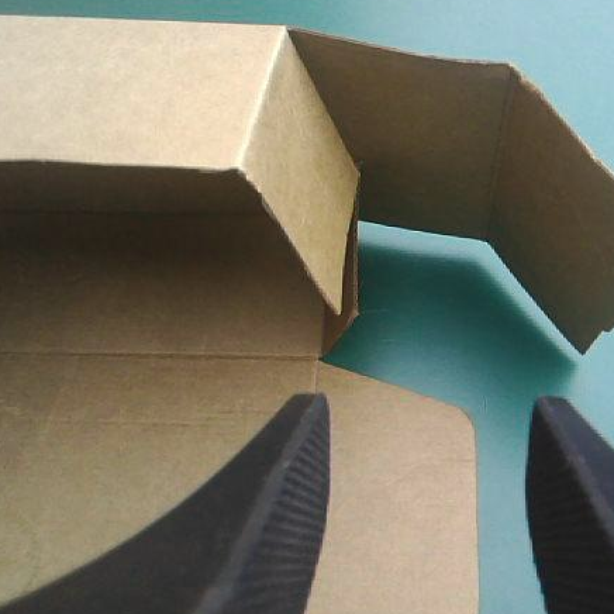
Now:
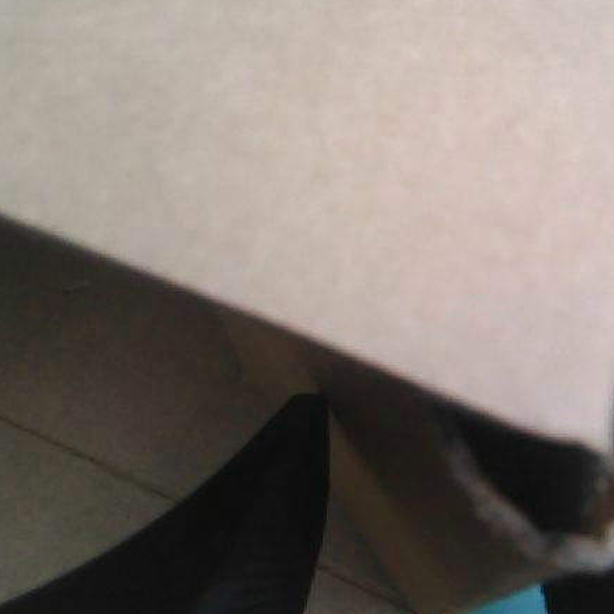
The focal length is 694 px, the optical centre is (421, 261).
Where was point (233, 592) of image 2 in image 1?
on the gripper
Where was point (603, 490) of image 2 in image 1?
on the gripper
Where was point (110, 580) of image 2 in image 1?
on the gripper
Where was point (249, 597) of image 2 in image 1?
on the gripper
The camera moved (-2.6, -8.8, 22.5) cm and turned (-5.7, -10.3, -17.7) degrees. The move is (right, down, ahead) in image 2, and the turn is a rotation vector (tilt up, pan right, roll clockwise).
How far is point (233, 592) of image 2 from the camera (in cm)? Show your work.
Same point in image 1: it moves with the camera, so can't triangulate
Depth ≈ 6.7 cm
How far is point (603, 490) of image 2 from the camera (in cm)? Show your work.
Same point in image 1: it moves with the camera, so can't triangulate
Depth ≈ 9.1 cm
